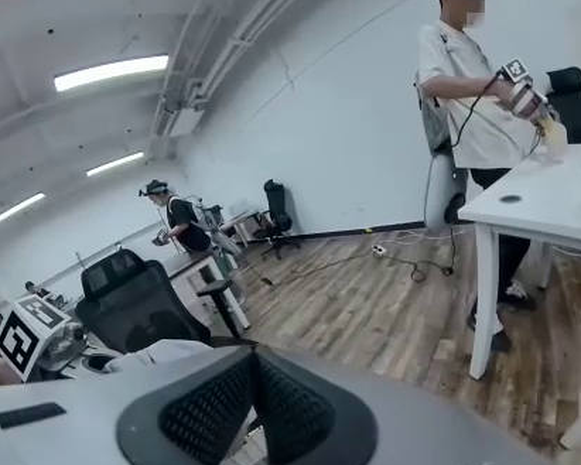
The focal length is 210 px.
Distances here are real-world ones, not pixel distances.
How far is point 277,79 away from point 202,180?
3159 mm

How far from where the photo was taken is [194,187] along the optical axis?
5314 mm

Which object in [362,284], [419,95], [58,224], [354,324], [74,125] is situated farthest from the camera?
[58,224]

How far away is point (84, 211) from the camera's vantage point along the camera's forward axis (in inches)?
142.17

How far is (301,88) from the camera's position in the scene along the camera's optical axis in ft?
7.987

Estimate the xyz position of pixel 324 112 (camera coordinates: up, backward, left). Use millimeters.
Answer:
(1437, -2421, -433)

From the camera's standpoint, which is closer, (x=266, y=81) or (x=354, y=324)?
(x=354, y=324)

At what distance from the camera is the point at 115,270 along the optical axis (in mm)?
907

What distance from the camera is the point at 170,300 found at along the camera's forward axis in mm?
1020

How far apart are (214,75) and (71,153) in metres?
3.339

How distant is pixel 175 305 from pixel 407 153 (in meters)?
2.437

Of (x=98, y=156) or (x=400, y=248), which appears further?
(x=98, y=156)

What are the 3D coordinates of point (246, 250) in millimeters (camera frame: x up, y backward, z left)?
(-382, -4382, 910)

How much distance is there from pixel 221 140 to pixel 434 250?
3.815 metres

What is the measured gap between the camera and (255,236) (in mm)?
3374

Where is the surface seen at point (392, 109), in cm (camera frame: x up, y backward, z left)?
(123.1, -195.4, -104.7)

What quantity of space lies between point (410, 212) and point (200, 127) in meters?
4.148

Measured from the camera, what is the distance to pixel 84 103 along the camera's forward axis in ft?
6.471

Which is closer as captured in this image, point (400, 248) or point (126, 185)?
point (400, 248)

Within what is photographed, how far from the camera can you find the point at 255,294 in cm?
235.6

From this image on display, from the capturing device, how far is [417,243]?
200.4cm

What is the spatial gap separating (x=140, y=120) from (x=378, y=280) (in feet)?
16.025

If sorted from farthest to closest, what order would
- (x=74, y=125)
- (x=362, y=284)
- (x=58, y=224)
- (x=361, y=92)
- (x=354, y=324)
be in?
(x=58, y=224), (x=74, y=125), (x=361, y=92), (x=362, y=284), (x=354, y=324)
